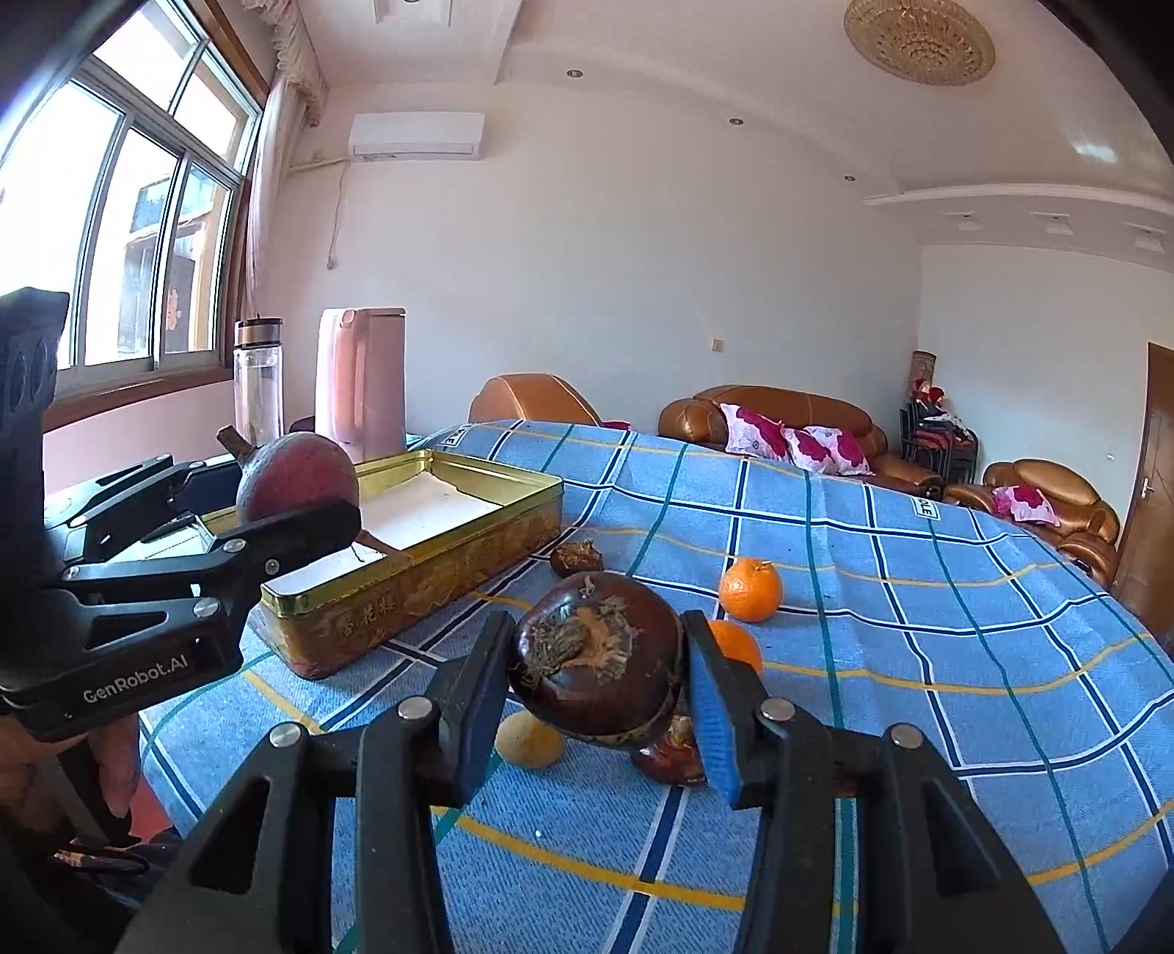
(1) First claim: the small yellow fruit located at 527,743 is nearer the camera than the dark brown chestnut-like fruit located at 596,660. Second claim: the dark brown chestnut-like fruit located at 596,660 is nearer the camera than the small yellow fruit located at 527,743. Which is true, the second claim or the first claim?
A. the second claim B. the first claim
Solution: A. the second claim
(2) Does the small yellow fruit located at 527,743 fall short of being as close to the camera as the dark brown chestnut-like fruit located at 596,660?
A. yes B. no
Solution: A. yes
